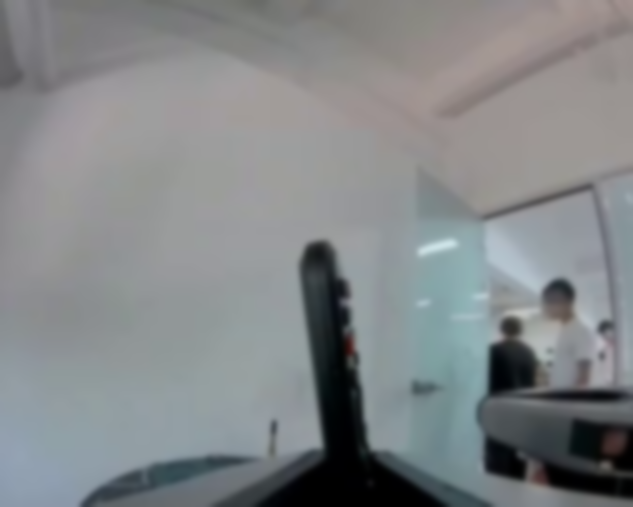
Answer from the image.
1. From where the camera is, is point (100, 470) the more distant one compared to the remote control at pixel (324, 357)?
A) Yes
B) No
A) Yes
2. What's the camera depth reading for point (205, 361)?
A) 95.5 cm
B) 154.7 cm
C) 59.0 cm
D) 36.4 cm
A) 95.5 cm
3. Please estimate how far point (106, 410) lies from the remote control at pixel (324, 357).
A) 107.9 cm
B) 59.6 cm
A) 107.9 cm
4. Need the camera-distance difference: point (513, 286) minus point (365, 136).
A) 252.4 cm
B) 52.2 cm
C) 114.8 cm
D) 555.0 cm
C) 114.8 cm
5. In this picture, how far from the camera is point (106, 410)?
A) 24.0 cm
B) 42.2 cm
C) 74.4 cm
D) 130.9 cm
C) 74.4 cm
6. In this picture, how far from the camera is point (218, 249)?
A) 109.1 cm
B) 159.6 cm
A) 109.1 cm
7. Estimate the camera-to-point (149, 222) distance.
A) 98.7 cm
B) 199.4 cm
A) 98.7 cm
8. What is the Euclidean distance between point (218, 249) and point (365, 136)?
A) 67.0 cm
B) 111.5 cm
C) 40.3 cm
B) 111.5 cm
